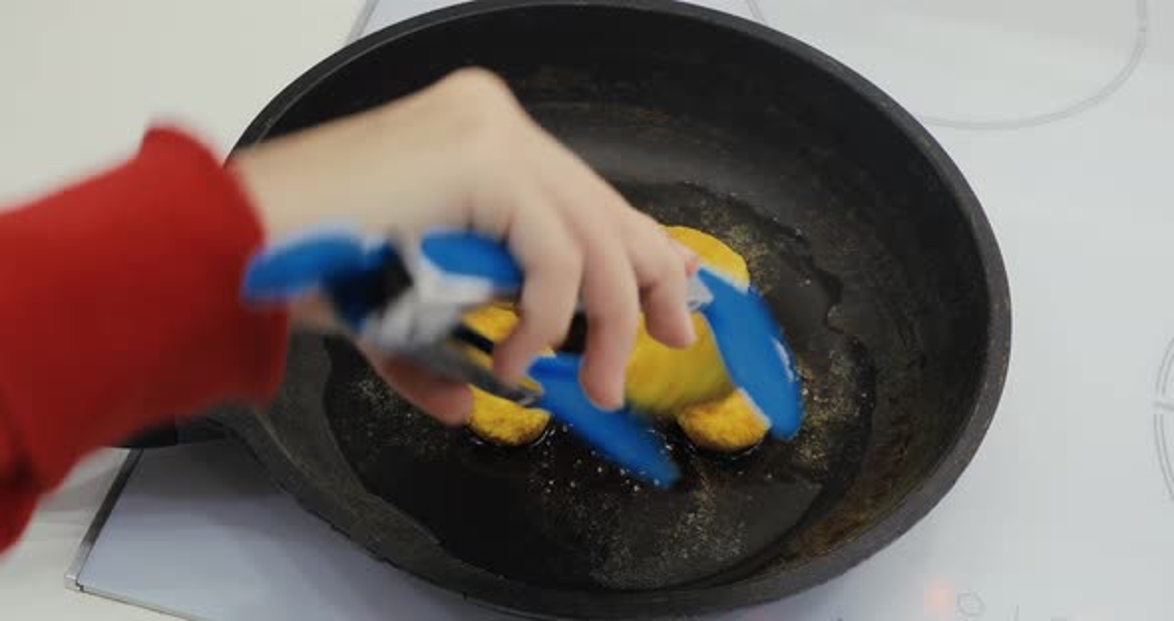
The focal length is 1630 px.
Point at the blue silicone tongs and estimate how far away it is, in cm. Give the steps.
Location: (490, 273)
Edge pixels: (251, 261), (800, 405)
Span in pixels = sqrt((800 - 251)^2 + (405 - 261)^2) = 568 px
Real span ≈ 16.1 cm
Distance from the camera = focal length * real span / span in pixels = 1630 * 16.1 / 568 = 46.2 cm
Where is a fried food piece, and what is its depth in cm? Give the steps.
Location: (691, 365)
Edge pixels: (659, 414), (721, 241)
Span in pixels = sqrt((721 - 659)^2 + (414 - 241)^2) = 184 px
Real span ≈ 6.9 cm
Distance from the camera = focal length * real span / span in pixels = 1630 * 6.9 / 184 = 61.1 cm
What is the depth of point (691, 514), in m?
0.603
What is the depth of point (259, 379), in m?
0.460
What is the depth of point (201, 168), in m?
0.440
